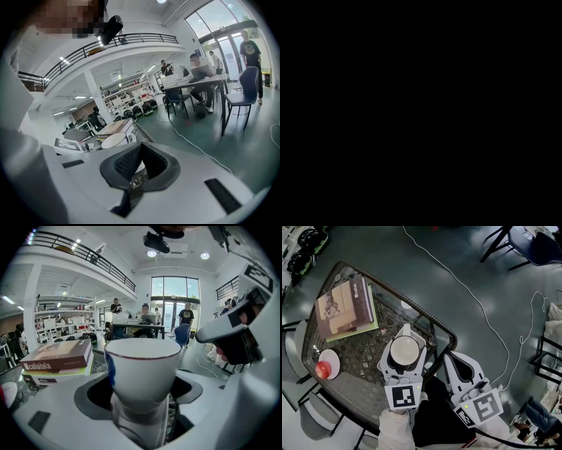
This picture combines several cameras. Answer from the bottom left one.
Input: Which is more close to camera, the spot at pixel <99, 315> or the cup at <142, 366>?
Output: cup at <142, 366>
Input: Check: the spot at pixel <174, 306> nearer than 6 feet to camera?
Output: No
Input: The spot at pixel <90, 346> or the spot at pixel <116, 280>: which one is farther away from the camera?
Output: spot at pixel <116, 280>
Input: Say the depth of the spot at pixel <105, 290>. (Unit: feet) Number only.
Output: 10.0
